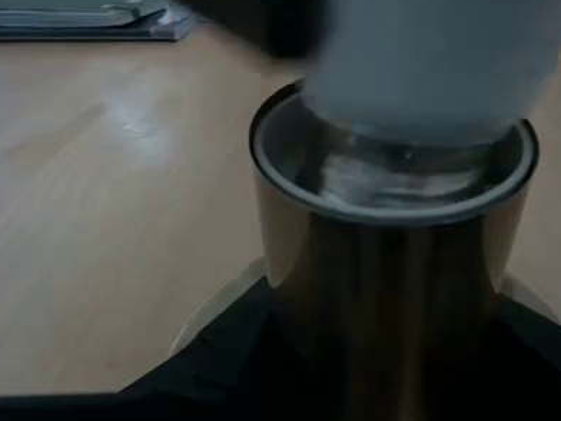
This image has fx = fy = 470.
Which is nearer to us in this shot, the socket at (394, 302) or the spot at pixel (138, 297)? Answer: the socket at (394, 302)
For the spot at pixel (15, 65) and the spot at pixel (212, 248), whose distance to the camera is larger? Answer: the spot at pixel (15, 65)
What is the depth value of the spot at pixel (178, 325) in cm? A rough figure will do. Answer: about 14 centimeters
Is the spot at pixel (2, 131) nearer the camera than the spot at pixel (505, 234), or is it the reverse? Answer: the spot at pixel (505, 234)
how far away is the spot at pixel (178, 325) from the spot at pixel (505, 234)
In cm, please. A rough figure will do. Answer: about 10 centimeters
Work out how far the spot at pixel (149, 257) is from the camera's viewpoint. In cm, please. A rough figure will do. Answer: about 17 centimeters
